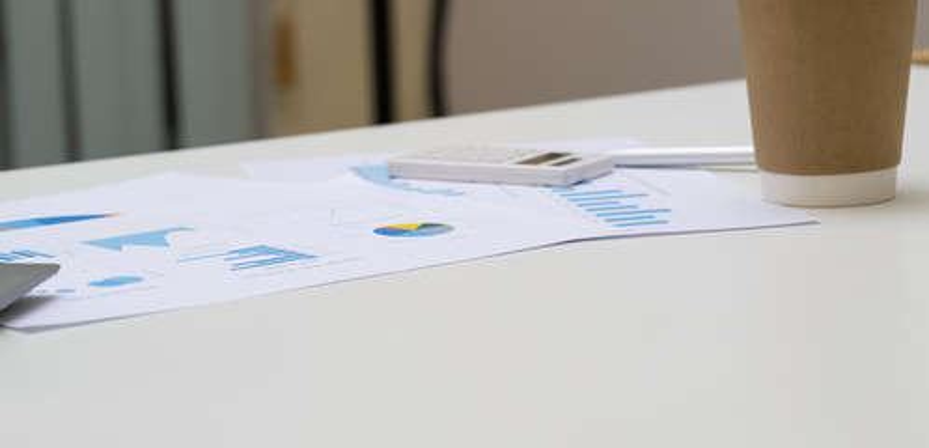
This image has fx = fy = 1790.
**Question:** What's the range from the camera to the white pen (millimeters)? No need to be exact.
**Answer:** 885 mm.

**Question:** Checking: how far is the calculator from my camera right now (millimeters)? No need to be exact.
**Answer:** 870 mm.

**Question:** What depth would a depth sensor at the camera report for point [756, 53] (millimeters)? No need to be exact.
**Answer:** 750 mm.

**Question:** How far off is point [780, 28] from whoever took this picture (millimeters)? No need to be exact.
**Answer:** 736 mm.

